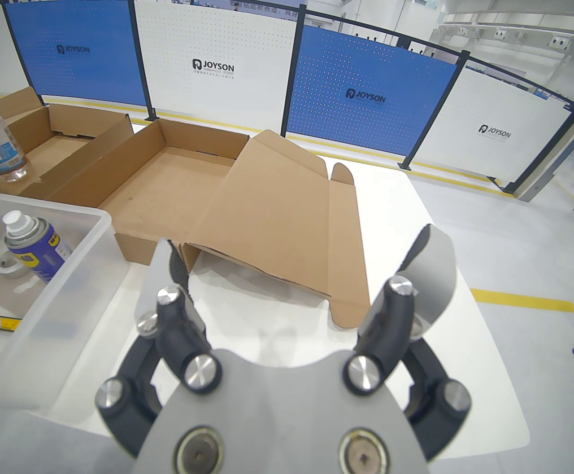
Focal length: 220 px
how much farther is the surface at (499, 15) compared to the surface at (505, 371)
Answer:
148 cm
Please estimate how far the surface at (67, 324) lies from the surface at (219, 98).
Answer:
251 cm
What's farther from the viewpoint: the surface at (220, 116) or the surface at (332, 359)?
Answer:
the surface at (220, 116)
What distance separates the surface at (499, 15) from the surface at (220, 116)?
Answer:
295 cm
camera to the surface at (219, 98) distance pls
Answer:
219 cm
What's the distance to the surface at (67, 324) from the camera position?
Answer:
19 cm
